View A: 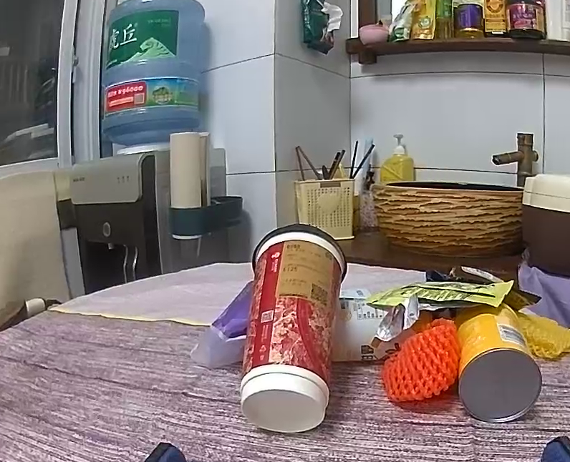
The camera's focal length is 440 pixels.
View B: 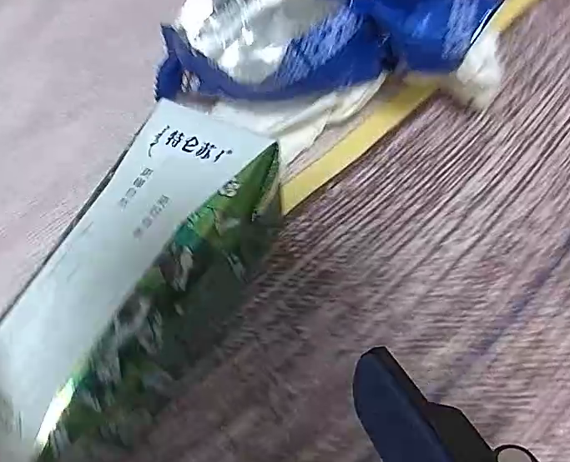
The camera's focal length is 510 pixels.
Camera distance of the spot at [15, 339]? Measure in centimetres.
13cm

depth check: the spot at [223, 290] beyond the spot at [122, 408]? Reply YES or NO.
YES

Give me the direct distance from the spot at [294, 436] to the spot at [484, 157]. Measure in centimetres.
13cm

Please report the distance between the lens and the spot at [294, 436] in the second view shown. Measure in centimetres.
15cm

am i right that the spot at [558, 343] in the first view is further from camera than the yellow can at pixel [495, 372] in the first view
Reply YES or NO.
YES

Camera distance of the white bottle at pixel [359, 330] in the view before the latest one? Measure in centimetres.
40cm

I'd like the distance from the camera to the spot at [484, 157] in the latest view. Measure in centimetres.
20cm

